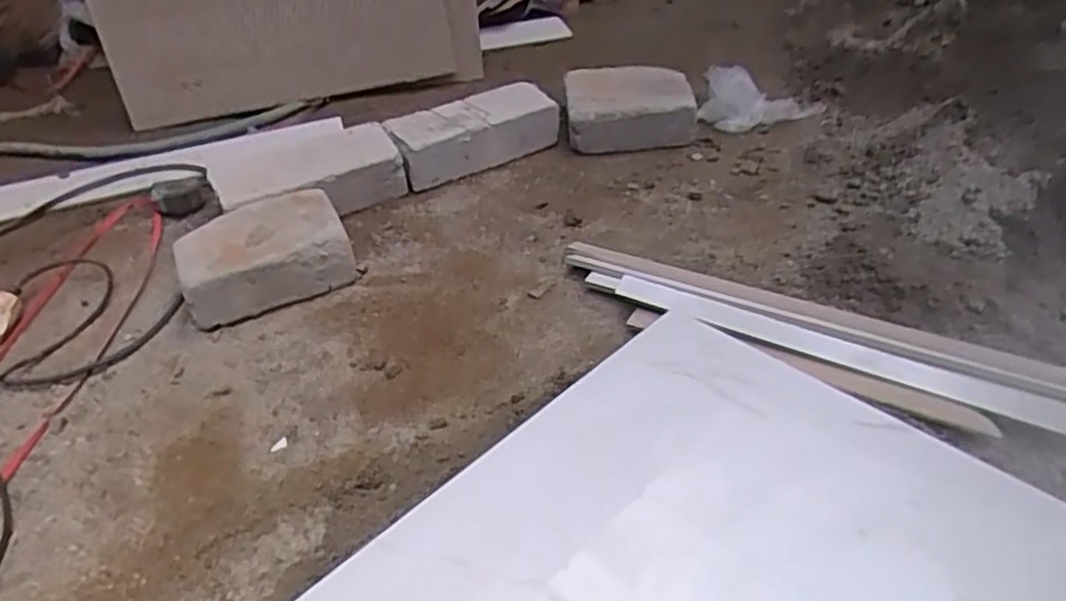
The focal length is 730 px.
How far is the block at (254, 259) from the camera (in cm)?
93.9
